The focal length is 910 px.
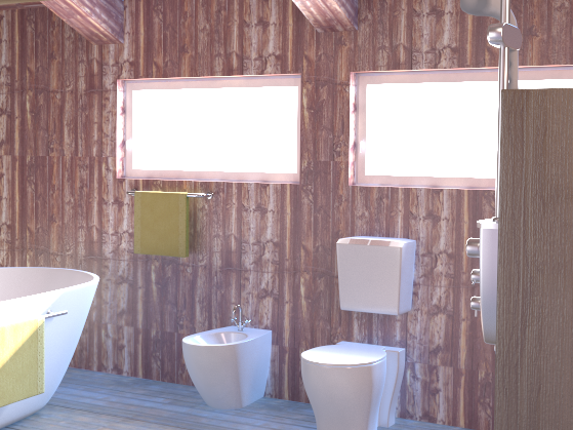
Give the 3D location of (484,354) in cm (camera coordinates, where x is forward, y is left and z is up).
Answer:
(433, -95, -67)

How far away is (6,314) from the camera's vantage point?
4.13 m

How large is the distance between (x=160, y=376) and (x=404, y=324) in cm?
160

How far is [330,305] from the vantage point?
4760 mm

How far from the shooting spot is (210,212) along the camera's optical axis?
5.13 meters

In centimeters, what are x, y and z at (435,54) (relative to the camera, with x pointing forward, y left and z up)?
(439, -73, 78)

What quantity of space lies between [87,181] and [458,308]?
2450 mm

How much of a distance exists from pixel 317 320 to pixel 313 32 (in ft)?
4.96

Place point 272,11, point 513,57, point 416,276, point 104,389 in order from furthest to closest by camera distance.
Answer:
point 104,389 > point 272,11 > point 416,276 > point 513,57

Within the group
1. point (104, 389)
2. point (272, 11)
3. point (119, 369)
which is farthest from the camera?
point (119, 369)

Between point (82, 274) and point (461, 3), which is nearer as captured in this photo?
point (461, 3)

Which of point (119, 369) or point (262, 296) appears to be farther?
point (119, 369)

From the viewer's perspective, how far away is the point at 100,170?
5525 mm

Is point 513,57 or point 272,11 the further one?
point 272,11

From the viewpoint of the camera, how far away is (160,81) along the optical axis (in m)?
5.36

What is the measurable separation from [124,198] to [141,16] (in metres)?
1.06

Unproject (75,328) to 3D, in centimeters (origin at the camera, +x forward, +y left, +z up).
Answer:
(468, 106, -57)

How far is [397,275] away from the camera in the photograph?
4.36 metres

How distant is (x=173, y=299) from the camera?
17.4 feet

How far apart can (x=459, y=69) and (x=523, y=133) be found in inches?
92.8

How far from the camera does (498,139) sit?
224cm

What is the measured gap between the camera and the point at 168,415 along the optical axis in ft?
15.3

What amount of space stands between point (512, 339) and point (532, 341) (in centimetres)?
5
